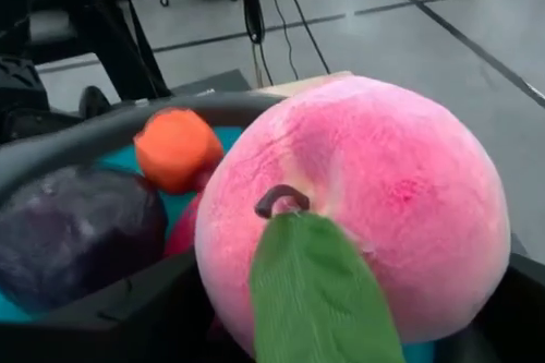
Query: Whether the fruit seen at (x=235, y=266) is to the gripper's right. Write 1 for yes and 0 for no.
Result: 0
